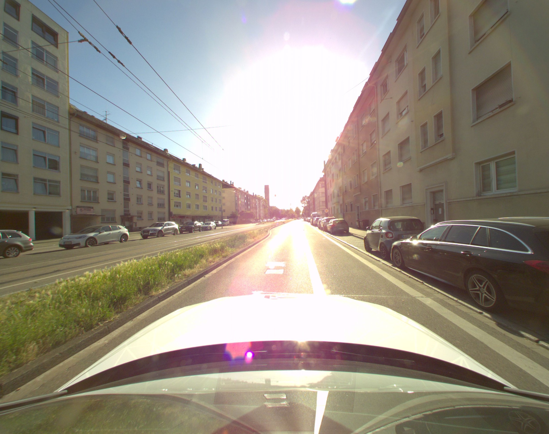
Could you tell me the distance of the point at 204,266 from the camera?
6173 millimetres

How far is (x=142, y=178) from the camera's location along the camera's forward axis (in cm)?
3645

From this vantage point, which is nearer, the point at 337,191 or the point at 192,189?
the point at 337,191

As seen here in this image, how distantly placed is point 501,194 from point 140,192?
43131 millimetres

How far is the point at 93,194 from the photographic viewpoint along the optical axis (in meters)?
28.0

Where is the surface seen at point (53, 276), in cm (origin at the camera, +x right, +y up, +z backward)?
(-679, -181, -620)

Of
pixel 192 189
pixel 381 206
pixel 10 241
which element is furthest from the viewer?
pixel 192 189

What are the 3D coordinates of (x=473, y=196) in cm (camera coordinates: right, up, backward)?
(841, 84, -887)

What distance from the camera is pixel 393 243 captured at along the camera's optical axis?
6.73 metres

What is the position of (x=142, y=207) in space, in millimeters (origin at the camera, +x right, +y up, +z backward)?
(-24031, 1383, -36222)

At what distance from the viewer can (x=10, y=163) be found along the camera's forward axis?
63.8ft

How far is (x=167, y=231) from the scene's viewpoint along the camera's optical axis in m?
22.6

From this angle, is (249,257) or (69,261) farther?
(69,261)

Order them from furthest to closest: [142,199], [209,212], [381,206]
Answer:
[209,212] → [142,199] → [381,206]

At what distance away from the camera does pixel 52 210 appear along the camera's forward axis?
23.0 m

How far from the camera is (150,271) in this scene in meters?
4.90

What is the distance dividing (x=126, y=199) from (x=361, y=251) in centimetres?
3678

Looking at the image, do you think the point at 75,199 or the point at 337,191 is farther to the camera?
the point at 337,191

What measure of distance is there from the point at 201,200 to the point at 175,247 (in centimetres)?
4882

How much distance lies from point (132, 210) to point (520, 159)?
42285mm

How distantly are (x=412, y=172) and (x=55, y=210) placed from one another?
35.6 m

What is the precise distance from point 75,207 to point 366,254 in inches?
1315

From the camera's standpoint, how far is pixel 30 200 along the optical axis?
20.8 metres
